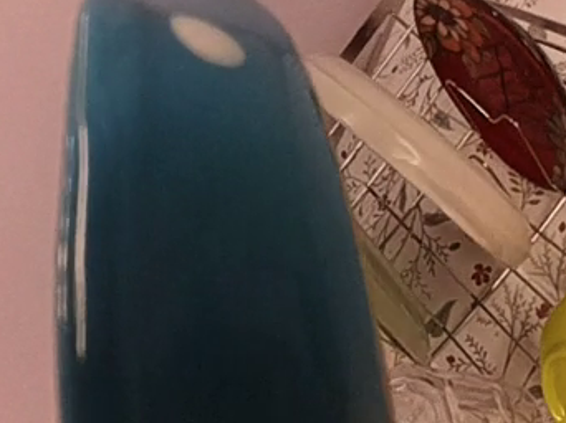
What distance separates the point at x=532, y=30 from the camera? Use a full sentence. The point at x=532, y=30 has a depth from the camera of 17.2 inches.
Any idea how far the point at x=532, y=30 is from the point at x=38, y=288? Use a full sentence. The point at x=38, y=288 lies at a distance from the point at x=532, y=30 of about 19.3 inches.
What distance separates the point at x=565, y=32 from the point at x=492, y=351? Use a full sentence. The point at x=565, y=32 and the point at x=492, y=351 are 10.3 inches apart.
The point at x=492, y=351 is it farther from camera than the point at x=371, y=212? Nope.
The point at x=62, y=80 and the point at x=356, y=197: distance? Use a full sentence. The point at x=62, y=80 and the point at x=356, y=197 sit about 11.4 inches from each other.
